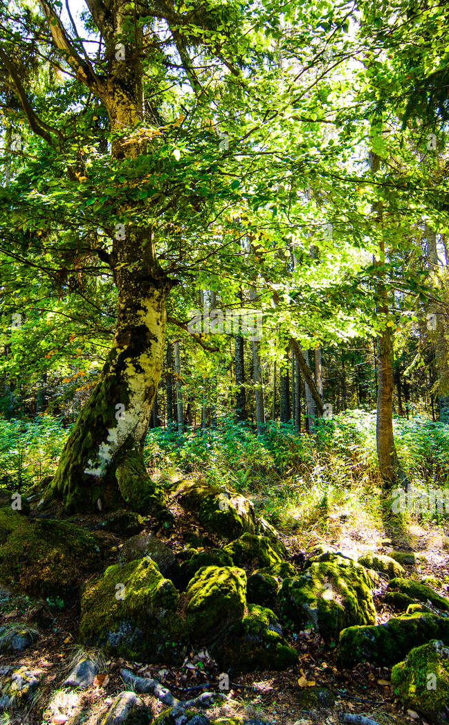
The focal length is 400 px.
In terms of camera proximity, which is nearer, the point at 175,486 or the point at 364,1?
the point at 364,1

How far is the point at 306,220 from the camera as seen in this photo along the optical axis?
233 inches

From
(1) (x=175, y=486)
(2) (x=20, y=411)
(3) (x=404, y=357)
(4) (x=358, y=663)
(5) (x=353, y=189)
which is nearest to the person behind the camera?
(4) (x=358, y=663)

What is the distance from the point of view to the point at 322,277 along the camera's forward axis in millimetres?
7512

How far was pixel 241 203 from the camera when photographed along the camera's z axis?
219 inches

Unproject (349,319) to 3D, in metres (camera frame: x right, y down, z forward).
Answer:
(2.06, -0.71, 6.51)

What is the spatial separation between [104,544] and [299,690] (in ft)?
8.33

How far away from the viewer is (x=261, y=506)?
748 centimetres

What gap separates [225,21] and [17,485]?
25.8ft

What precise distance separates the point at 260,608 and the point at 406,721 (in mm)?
1370

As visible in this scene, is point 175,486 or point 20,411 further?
point 20,411

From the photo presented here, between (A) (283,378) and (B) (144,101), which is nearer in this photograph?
(B) (144,101)

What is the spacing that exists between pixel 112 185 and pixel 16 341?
4034 mm

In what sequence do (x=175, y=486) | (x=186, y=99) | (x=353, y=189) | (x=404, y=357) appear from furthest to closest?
(x=404, y=357) > (x=186, y=99) > (x=175, y=486) > (x=353, y=189)

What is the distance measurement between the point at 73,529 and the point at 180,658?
1.90 m

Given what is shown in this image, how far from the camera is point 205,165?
3.54 metres

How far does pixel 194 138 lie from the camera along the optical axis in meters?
4.11

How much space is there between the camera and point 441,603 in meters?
4.43

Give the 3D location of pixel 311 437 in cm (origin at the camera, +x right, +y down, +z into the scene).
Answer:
(250, 214, 1138)

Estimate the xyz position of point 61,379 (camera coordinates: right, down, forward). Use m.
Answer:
(-2.96, 0.30, 7.20)

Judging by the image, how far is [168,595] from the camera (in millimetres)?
3617

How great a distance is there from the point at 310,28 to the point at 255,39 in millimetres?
1067

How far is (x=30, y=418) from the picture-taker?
17.6 metres
